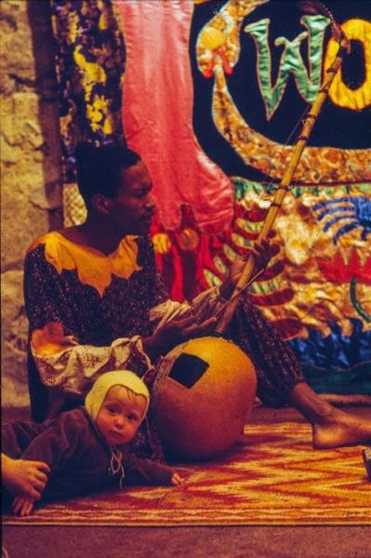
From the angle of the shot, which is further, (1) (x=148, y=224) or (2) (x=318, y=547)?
(1) (x=148, y=224)

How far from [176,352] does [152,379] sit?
176mm

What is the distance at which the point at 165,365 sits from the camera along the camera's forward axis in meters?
6.76

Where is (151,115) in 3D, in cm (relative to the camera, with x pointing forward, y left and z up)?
(882, 18, 84)

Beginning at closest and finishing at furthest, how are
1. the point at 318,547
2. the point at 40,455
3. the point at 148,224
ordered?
the point at 318,547
the point at 40,455
the point at 148,224

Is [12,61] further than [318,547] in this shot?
Yes

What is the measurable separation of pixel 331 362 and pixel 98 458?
279cm

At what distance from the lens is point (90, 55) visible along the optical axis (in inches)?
351

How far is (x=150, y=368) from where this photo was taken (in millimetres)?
6615

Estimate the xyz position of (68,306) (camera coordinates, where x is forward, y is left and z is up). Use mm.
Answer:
(6684, 457, -107)

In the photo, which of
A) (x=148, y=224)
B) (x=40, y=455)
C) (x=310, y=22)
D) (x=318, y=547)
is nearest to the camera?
(x=318, y=547)

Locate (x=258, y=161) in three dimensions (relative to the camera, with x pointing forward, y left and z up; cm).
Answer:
(863, -37, 59)

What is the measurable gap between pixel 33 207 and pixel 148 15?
121cm

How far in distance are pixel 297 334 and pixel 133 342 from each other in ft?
7.67

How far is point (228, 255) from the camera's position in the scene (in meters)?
8.80

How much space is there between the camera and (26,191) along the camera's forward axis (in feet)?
30.0

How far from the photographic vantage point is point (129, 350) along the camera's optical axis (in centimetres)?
644

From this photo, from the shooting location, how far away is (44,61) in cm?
915

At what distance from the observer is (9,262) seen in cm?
917

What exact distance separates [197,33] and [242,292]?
209 centimetres

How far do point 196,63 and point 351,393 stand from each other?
1847 millimetres

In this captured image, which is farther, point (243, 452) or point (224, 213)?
point (224, 213)

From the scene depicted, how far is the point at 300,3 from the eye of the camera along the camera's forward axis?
8330 millimetres
